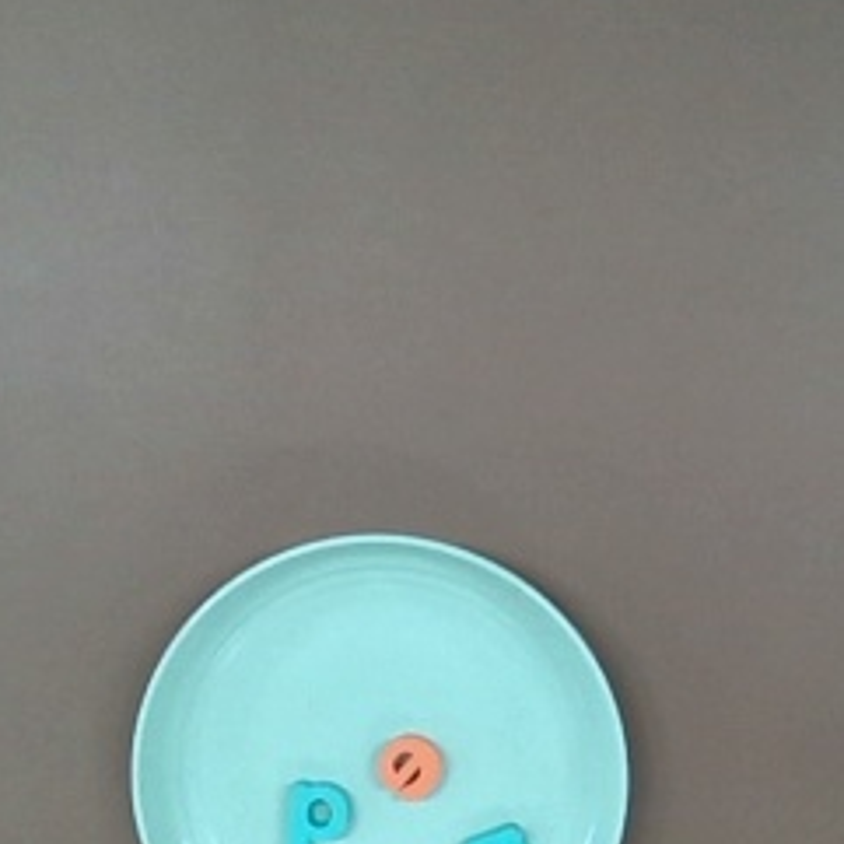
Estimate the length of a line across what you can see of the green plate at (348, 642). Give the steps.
Actual span ≈ 19.9 cm
Edge pixels: (134, 777), (628, 777)
Span in the image = 628 - 134 = 494 px
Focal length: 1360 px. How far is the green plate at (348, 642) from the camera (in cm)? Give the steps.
Distance = focal length · actual span / span in the image = 1360 · 19.9 / 494 = 54.8 cm
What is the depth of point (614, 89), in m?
0.534
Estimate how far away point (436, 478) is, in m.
0.552
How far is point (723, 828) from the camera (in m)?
0.563
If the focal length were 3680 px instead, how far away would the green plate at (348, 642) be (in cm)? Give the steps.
Distance = focal length · actual span / span in the image = 3680 · 19.9 / 494 = 148.2 cm
